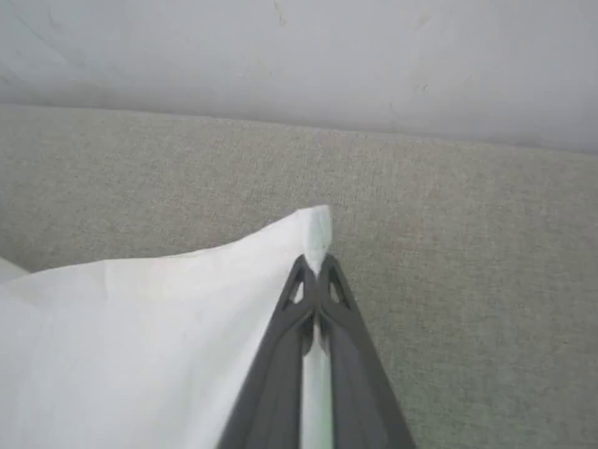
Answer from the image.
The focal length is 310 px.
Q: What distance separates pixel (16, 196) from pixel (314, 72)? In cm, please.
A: About 25.3 centimetres
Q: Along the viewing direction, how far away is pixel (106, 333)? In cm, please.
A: About 20.0 centimetres
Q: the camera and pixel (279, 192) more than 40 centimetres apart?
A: No
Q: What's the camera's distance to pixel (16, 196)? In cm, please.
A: About 23.0 centimetres
